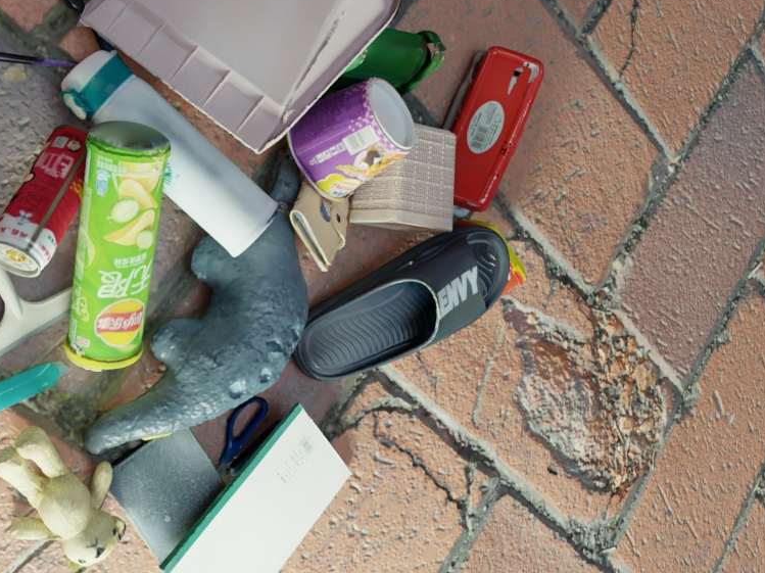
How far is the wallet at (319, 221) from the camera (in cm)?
98.3
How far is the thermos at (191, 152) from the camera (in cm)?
86.8
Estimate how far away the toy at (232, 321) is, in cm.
93.4
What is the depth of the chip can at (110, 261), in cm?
82.9
